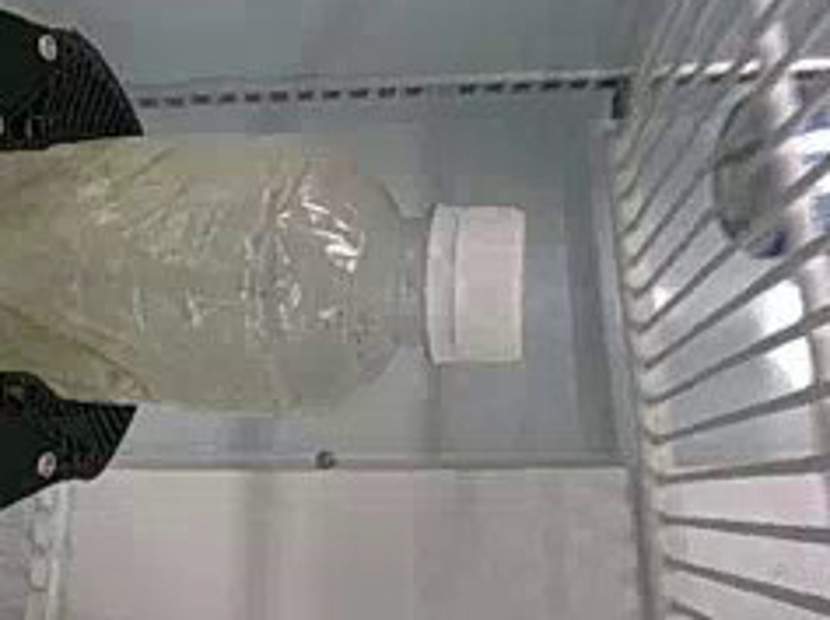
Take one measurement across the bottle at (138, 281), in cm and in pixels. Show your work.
Physical span ≈ 5.2 cm
Edges: (138, 141), (138, 401)
Apparent span = 401 - 141 = 260 px
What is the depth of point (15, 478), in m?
0.137
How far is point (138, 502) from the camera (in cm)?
36.5
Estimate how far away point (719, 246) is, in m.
0.388
